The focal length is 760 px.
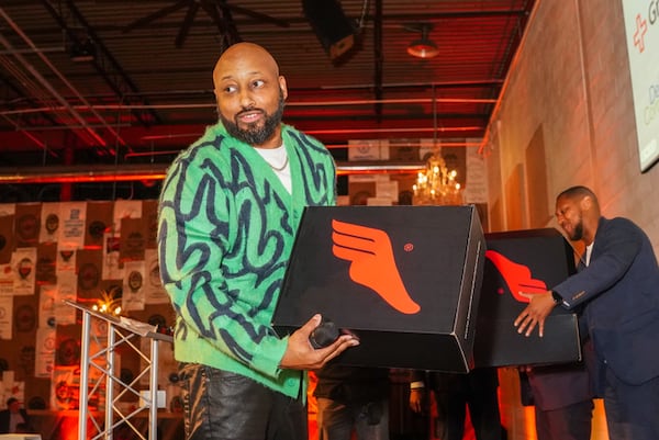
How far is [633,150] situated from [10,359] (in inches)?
375

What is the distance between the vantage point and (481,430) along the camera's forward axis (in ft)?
14.5

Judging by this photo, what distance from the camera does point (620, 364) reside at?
3189 millimetres

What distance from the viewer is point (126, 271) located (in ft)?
36.4

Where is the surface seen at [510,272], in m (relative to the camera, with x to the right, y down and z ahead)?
(0.74, 0.22, 3.10)

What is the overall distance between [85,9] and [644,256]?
7.10m

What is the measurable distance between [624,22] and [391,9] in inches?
176

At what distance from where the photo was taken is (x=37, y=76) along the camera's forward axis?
884cm

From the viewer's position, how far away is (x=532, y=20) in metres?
7.37

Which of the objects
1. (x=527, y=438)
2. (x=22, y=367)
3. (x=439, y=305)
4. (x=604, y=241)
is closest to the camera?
(x=439, y=305)

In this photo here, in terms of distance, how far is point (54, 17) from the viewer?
8531 mm

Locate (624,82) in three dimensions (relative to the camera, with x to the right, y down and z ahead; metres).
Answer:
(1.66, -0.77, 4.26)

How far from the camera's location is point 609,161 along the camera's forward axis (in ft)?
15.4

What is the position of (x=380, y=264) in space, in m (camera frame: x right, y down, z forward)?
(0.09, 0.08, 1.36)

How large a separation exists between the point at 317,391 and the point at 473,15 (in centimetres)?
612

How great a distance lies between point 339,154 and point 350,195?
115 cm

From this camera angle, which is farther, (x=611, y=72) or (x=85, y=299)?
(x=85, y=299)

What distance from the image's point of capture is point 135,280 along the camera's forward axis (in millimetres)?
11031

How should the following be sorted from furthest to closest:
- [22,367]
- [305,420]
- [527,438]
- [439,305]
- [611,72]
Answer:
[22,367] > [527,438] > [611,72] > [305,420] > [439,305]

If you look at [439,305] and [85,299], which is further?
[85,299]

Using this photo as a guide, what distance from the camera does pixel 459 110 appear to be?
11.0 metres

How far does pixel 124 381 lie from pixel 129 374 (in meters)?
0.14
